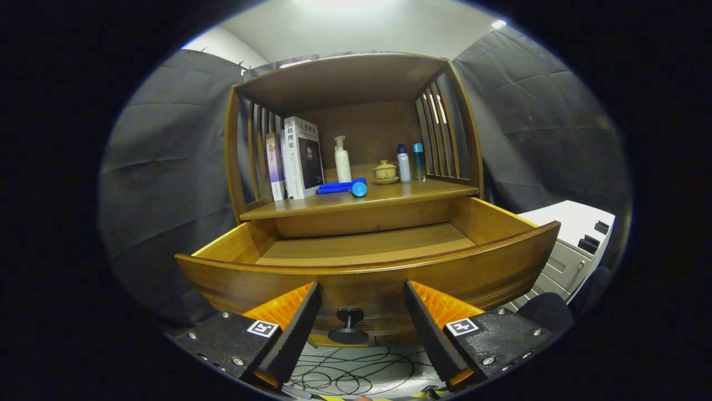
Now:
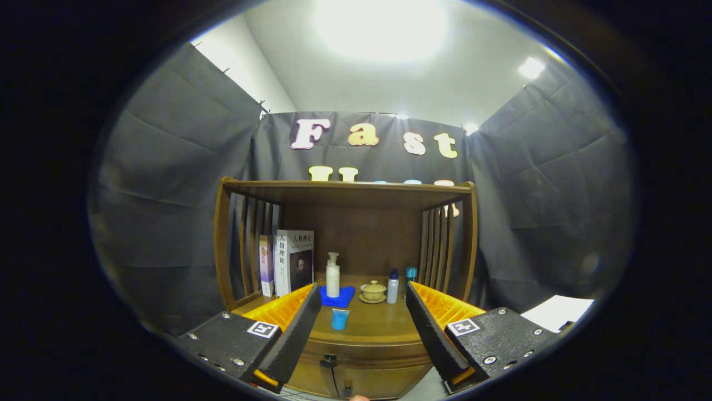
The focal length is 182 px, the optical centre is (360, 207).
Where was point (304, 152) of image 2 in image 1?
hidden
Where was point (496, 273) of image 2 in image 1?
[500, 176]
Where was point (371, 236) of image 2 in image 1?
[372, 127]
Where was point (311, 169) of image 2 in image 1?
hidden
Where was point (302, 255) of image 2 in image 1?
[310, 144]
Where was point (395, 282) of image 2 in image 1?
[404, 155]
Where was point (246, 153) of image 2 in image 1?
hidden
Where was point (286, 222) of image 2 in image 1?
hidden
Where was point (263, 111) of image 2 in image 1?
[244, 69]
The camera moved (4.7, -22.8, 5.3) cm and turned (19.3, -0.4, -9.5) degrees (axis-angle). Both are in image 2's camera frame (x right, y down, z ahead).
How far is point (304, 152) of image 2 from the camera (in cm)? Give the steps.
In image 1: hidden, so can't triangulate
Depth ~ 119.1 cm
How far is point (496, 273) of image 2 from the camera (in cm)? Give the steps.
In image 1: (500, 176)
Lens distortion: too large to triangulate
Depth ~ 80.0 cm
